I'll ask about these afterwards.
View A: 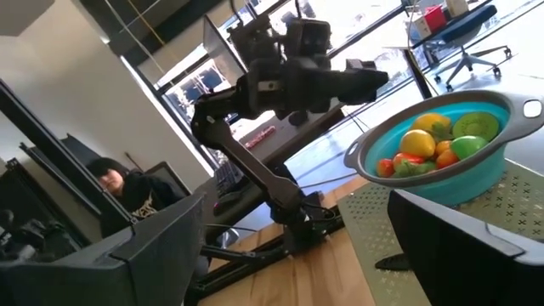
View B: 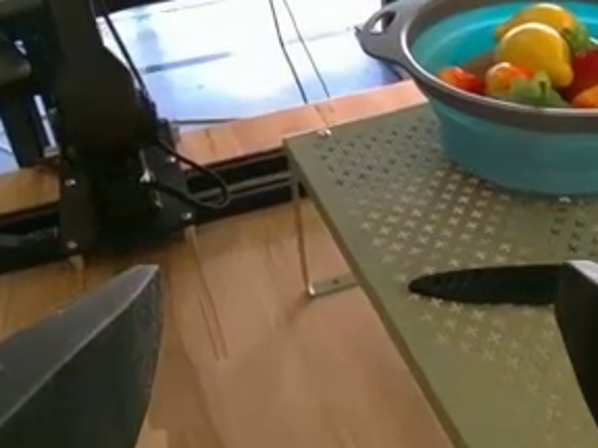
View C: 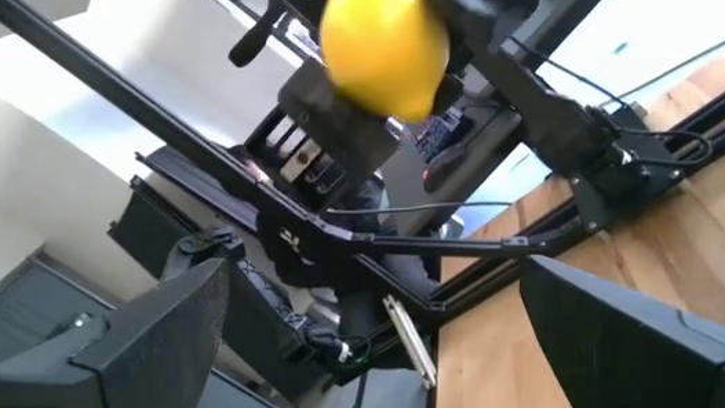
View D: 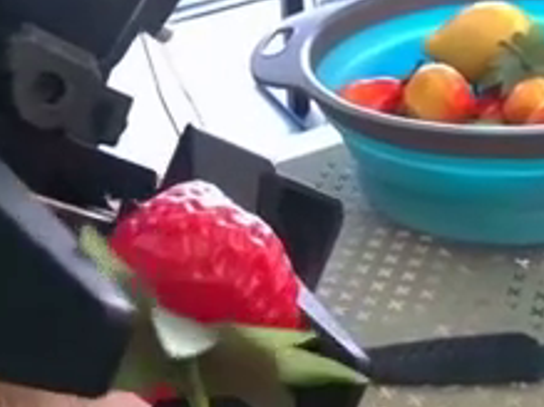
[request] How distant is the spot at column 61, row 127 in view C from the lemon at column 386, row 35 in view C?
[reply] Somewhere around 3.20 m.
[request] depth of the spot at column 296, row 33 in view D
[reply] The spot at column 296, row 33 in view D sits about 0.44 m away.
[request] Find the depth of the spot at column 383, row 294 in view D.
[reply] Estimated at 0.38 m.
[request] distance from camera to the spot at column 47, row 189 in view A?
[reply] The camera is 2.38 m from the spot at column 47, row 189 in view A.
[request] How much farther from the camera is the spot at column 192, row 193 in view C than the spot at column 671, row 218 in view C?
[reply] Depth difference is 2.10 m.
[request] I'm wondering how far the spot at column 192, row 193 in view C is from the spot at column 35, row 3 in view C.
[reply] approx 1.79 m
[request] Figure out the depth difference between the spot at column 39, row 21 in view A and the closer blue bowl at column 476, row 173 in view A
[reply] Something like 2.75 m.
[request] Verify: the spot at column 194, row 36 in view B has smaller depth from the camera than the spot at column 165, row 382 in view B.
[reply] no
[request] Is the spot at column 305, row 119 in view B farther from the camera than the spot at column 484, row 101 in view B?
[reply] yes
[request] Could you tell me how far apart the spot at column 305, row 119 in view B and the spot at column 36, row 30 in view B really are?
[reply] They're about 0.37 m apart.
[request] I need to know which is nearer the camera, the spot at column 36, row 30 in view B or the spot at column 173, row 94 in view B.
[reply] It looks like the spot at column 36, row 30 in view B is nearer.
